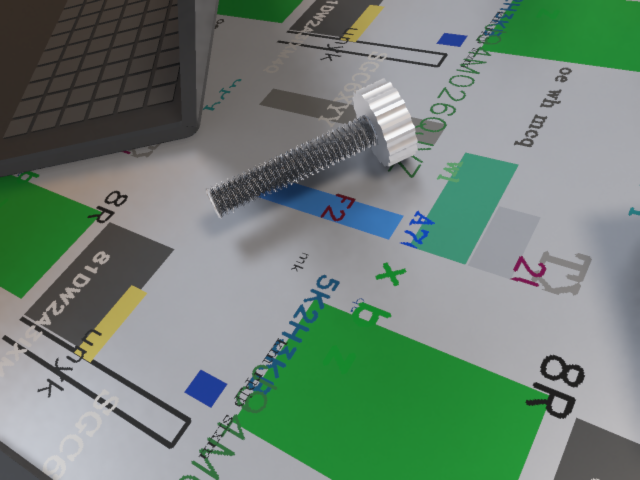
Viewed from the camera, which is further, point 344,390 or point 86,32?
point 86,32

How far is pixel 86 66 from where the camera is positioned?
388 mm

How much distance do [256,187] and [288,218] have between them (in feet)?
0.076

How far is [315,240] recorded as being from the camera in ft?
0.870

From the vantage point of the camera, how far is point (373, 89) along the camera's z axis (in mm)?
261

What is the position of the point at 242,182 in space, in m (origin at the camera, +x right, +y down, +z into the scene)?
(-0.035, -0.026, 0.264)

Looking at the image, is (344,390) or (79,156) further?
(79,156)

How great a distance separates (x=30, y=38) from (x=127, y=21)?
8.3 cm

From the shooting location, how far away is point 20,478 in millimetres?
216

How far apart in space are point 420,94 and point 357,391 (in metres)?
0.169

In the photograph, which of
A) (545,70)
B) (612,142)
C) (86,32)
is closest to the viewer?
(612,142)

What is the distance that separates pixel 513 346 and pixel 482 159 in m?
0.097

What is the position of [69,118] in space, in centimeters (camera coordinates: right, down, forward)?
(-15.1, -7.3, 35.3)

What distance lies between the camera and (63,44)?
41.5cm

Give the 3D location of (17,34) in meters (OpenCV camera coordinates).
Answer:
(-0.231, -0.157, 0.446)

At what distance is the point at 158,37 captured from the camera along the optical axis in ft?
1.284

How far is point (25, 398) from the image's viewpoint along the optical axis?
0.248 meters

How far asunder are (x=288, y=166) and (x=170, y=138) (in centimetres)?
10.1

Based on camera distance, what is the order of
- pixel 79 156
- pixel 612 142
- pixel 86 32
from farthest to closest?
pixel 86 32 > pixel 79 156 > pixel 612 142

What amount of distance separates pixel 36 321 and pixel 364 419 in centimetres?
16.5

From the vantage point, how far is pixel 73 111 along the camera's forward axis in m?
0.357

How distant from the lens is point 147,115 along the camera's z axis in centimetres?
33.7
